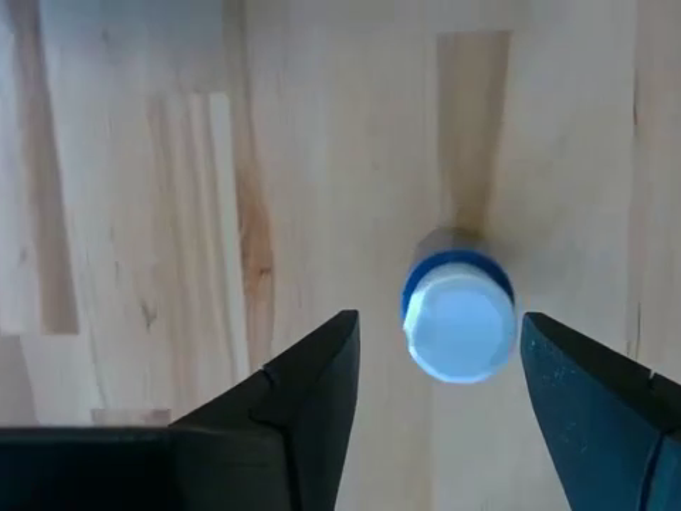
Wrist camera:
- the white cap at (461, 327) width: 3 cm
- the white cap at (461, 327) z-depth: 11 cm
